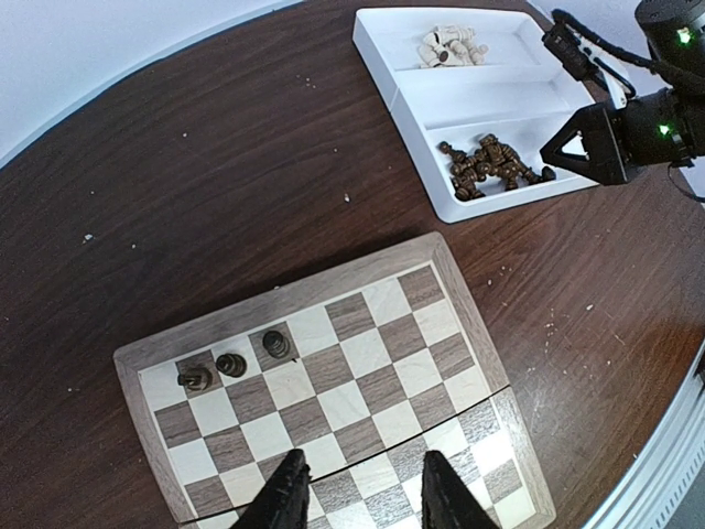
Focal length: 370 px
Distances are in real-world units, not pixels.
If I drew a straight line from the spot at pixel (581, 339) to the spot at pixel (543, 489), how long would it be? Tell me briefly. Approximately 15.4 cm.
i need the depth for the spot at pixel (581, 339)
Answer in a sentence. The spot at pixel (581, 339) sits about 33.0 cm away.
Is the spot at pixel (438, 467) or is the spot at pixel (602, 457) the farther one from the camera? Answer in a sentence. It would be the spot at pixel (602, 457).
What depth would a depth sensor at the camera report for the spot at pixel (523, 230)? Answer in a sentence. That's 35.1 cm.
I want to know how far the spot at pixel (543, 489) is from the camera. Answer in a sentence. It's about 26.0 cm away.
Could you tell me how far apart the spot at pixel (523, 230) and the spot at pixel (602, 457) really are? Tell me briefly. About 25.5 cm, straight-line.
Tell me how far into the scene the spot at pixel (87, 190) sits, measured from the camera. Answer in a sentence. Its depth is about 29.6 cm.
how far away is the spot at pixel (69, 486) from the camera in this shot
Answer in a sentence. It's about 22.3 cm away.
